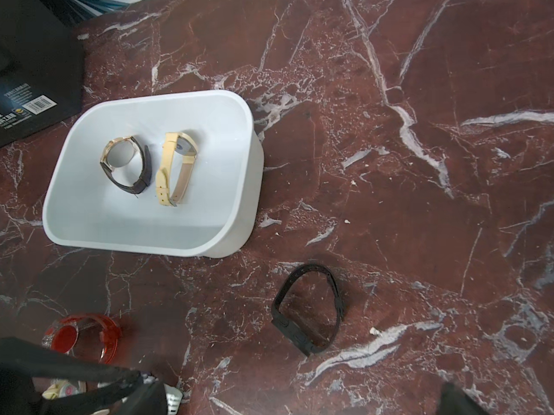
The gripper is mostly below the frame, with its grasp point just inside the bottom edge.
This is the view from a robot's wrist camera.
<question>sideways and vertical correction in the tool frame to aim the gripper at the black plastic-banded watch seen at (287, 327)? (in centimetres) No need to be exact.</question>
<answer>The in-plane displacement from the gripper axis to the black plastic-banded watch seen at (287, 327) amounts to 1 cm to the left and 10 cm down.</answer>
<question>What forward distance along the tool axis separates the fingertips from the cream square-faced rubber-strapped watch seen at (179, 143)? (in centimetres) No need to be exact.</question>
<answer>For the fingertips to be even with the cream square-faced rubber-strapped watch seen at (179, 143), the arm must advance 28 cm.</answer>
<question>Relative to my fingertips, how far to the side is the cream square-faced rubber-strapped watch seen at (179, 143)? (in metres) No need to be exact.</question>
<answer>Centering the tool tip on the cream square-faced rubber-strapped watch seen at (179, 143) calls for a sideways translation of 0.14 m to the left.</answer>
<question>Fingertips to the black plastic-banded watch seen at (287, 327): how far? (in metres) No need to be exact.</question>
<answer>The gap from the gripper tips to the black plastic-banded watch seen at (287, 327) is around 0.17 m.</answer>
